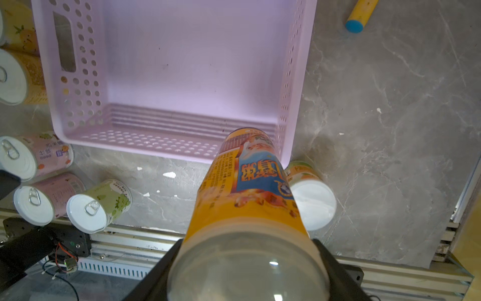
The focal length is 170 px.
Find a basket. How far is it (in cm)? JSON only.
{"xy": [183, 71], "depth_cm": 29.5}
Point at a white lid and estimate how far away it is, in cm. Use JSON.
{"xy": [314, 198], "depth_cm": 23.8}
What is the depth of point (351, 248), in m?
0.354
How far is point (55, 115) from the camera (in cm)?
24.4
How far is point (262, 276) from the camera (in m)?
0.062
